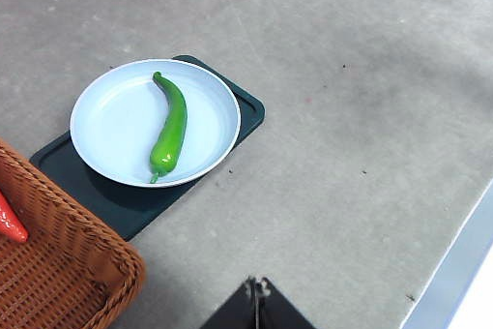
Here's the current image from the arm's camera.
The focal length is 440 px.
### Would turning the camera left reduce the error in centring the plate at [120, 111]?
yes

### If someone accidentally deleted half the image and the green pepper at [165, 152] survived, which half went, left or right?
right

